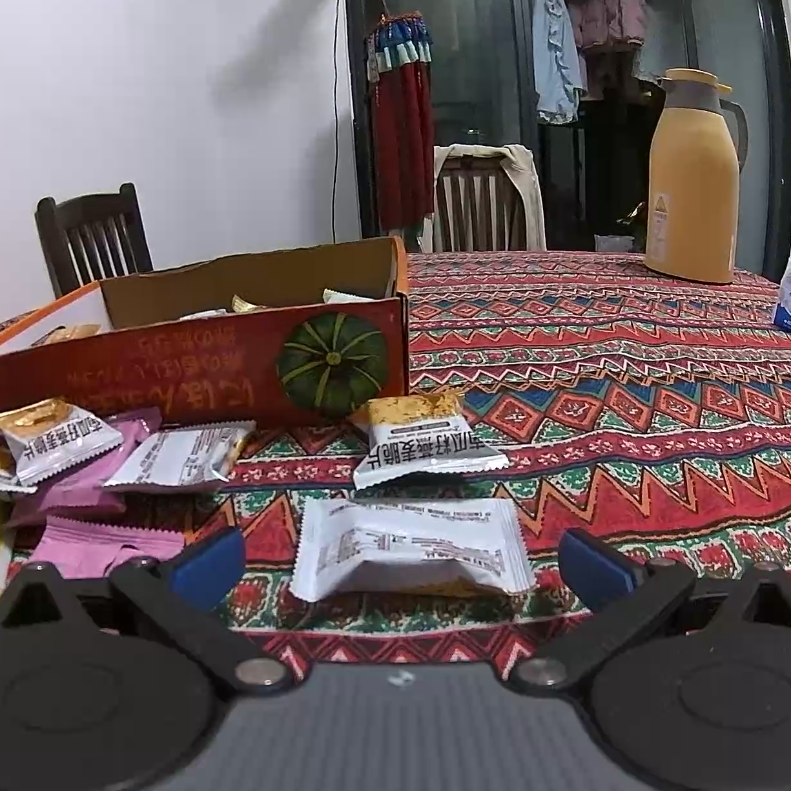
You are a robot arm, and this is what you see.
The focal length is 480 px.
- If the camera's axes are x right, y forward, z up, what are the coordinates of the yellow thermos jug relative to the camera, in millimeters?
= (378, 472, 339)
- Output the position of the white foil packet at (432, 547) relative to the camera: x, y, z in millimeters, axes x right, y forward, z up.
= (9, 152, -42)
